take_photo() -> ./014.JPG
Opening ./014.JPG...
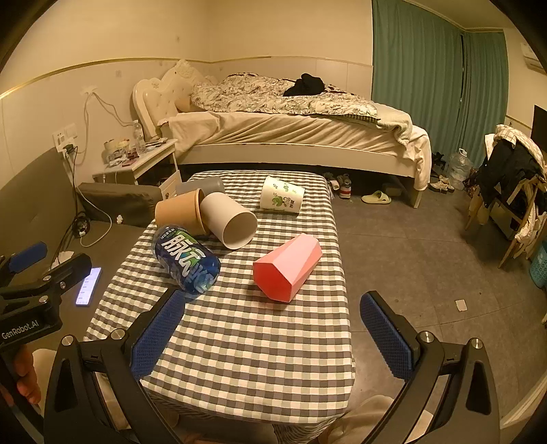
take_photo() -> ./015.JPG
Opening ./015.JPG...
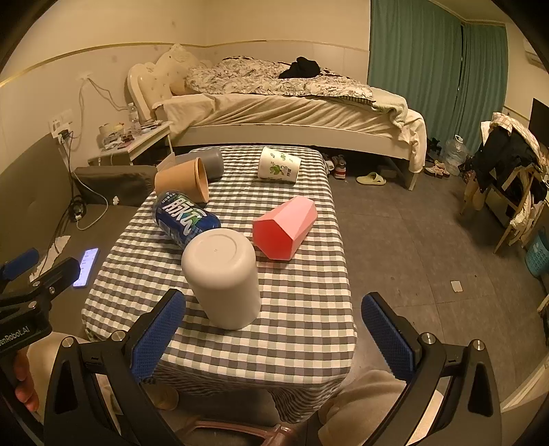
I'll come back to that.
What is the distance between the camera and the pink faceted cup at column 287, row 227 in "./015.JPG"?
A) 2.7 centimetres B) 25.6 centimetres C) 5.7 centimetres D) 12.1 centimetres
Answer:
B
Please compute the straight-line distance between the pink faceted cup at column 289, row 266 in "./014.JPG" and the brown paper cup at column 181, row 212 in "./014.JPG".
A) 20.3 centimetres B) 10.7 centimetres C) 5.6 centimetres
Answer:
A
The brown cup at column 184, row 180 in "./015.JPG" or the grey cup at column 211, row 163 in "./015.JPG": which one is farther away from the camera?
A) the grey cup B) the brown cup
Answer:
A
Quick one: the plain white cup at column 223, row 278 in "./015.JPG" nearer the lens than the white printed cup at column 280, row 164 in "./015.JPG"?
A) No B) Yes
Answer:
B
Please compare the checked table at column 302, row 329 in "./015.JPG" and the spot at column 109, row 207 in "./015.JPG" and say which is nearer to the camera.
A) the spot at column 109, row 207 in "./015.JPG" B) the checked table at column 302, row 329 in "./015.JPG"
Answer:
B
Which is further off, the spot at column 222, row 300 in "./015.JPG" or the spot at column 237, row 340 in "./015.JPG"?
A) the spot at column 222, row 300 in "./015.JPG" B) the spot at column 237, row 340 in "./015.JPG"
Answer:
B
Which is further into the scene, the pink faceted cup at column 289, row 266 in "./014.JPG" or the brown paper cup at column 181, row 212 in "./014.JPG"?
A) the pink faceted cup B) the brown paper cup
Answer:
B
